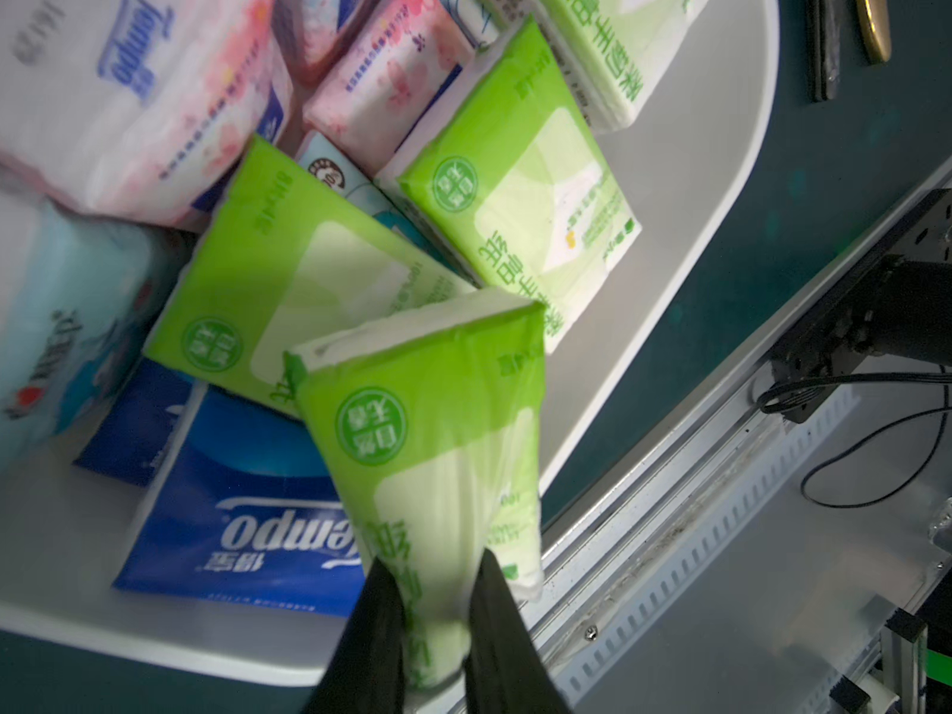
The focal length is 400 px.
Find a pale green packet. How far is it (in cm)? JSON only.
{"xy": [500, 177], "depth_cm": 10.7}
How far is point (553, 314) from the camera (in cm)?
12.5
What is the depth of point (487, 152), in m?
0.105
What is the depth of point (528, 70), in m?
0.106
